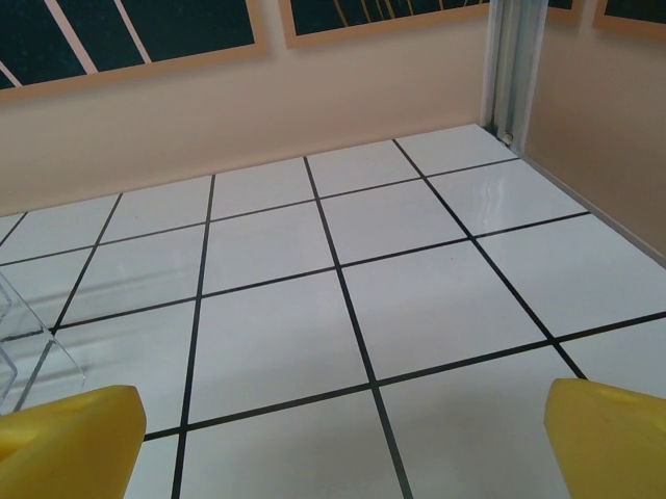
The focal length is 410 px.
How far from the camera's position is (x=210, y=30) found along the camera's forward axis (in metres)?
0.404

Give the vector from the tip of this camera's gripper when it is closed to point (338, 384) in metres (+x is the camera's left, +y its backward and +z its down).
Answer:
(-0.001, -0.125, 0.035)

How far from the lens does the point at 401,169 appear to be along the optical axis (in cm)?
39.6

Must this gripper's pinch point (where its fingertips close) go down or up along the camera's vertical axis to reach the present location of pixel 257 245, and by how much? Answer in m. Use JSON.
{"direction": "up", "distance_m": 0.041}

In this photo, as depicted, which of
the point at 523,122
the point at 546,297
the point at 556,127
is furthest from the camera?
the point at 523,122

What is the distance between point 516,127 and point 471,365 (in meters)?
0.358

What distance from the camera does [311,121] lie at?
1.532ft

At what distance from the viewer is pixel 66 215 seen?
0.413 meters

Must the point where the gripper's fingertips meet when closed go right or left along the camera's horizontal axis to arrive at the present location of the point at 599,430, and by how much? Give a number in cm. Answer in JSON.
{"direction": "right", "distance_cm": 4.7}

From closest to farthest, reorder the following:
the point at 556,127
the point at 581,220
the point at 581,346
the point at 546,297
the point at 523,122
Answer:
the point at 581,346
the point at 546,297
the point at 581,220
the point at 556,127
the point at 523,122

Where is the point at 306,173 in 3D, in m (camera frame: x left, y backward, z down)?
(0.027, -0.418, -0.082)

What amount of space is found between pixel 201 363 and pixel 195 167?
0.292 m

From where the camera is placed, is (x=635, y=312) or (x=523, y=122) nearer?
(x=635, y=312)

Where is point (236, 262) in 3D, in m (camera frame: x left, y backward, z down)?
(0.073, -0.313, 0.007)

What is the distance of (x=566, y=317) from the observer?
0.765ft

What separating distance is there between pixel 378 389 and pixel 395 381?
1.1cm

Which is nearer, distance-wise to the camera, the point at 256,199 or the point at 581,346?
the point at 581,346

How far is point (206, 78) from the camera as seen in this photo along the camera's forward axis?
1.394 ft

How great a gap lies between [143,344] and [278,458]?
123 millimetres

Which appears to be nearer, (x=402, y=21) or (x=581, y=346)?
(x=581, y=346)

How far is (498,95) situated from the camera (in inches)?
18.59

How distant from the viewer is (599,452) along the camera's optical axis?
0.245 ft

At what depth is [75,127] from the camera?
425 mm

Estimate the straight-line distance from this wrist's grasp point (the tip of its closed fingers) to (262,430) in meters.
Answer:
0.126

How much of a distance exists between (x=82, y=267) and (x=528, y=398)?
0.336 metres

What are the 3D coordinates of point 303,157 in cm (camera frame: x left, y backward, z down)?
(3.2, -44.9, -10.5)

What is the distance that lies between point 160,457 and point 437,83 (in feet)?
1.475
